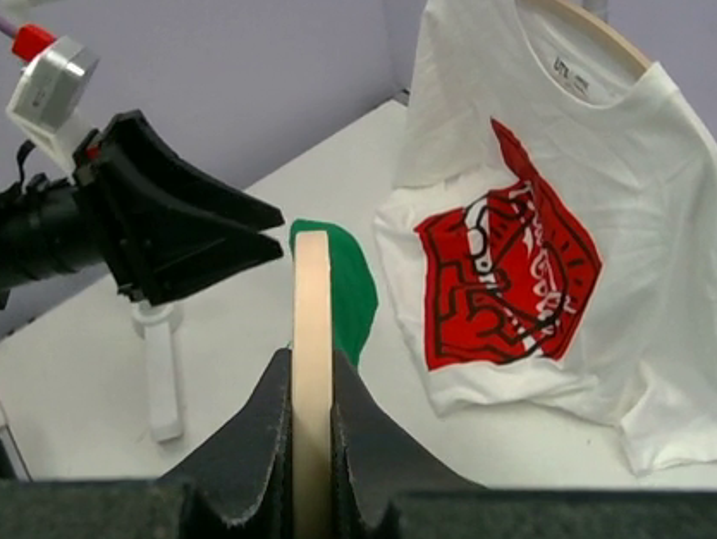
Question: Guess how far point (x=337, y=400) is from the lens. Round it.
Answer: 11 cm

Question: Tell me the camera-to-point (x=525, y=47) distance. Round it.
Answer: 62 cm

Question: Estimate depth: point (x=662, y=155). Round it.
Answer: 51 cm

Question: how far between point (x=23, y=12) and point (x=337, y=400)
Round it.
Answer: 55 cm

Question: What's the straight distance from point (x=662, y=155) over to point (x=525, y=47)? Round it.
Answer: 18 cm

